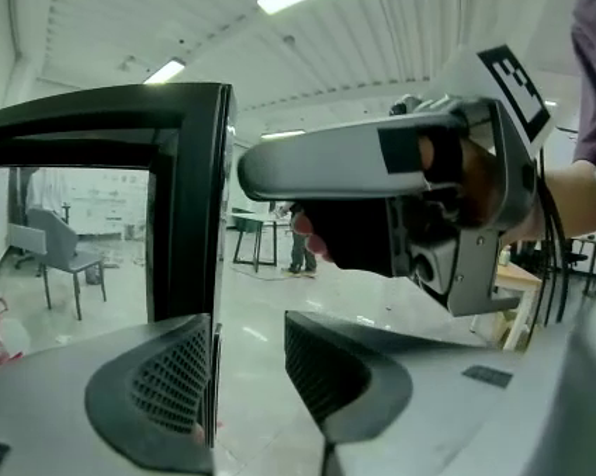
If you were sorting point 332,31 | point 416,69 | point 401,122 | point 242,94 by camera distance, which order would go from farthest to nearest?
1. point 242,94
2. point 416,69
3. point 332,31
4. point 401,122

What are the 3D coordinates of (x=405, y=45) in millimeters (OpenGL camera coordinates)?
(1386, 2142, -1860)

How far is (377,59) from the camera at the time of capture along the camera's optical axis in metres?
2.191

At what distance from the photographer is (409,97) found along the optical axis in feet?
0.428

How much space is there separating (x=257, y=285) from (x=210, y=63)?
3114 millimetres

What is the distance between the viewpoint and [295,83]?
2.880 metres

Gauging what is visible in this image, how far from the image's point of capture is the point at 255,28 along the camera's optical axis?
150.4 centimetres

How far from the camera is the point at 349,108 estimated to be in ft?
11.799

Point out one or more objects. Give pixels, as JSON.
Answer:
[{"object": "glass-paned door", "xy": [189, 204]}]

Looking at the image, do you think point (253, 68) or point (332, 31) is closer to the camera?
point (332, 31)

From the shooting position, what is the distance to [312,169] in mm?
91

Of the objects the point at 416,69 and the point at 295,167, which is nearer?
the point at 295,167

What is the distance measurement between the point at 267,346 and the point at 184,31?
3.323 meters

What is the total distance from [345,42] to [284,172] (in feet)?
9.562

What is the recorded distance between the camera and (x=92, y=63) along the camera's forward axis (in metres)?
1.551

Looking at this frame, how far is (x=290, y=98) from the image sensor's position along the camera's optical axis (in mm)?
3404

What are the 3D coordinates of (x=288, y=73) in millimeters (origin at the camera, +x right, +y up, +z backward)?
(-29, 2392, -2603)

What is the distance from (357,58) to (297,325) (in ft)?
10.577
